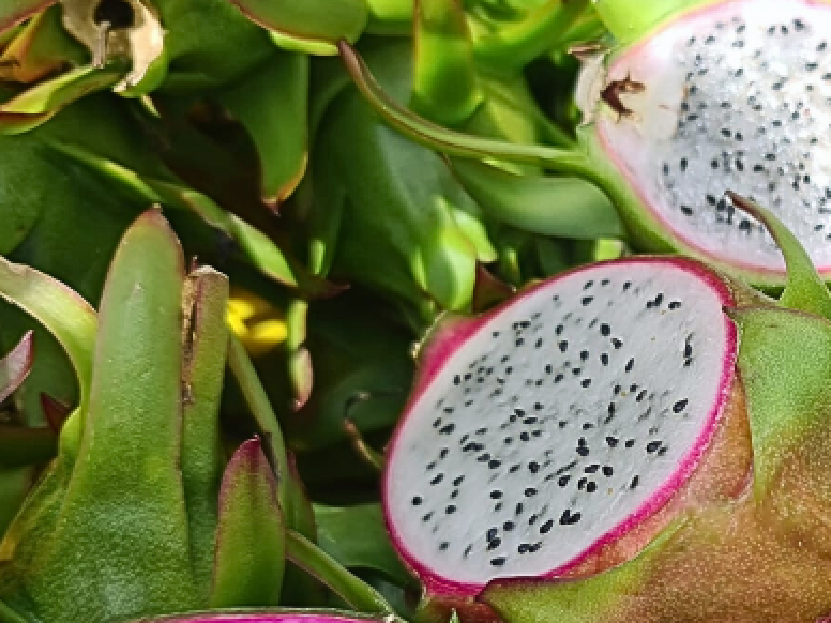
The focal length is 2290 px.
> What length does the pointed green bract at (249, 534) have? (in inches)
Looks like 1.1 inches.
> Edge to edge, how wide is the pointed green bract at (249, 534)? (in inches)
About 0.4 inches, judging by the image.
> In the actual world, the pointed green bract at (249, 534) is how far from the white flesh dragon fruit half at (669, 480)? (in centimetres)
Straight line: 7.0 centimetres.
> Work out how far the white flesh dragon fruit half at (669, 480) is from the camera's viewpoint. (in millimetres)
It's 366 millimetres away.
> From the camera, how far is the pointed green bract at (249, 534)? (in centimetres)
37.6 centimetres from the camera.
